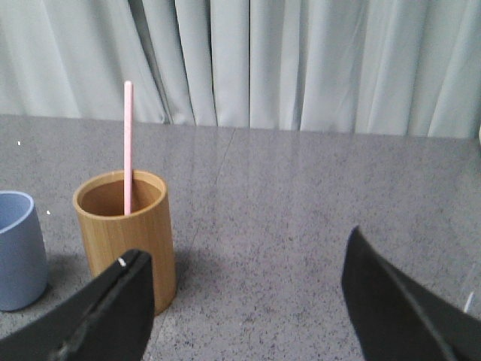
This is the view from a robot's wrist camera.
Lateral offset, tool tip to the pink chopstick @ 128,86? 113 mm to the left
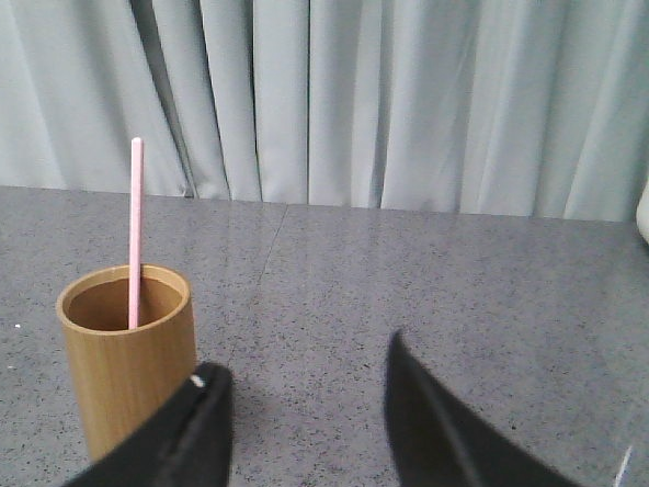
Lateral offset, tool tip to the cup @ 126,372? 104 mm to the left
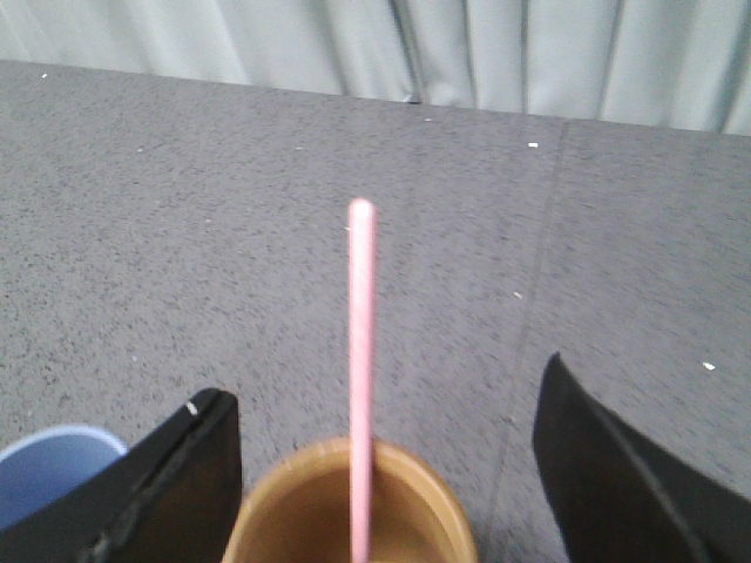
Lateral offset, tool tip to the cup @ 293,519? 33 mm to the left
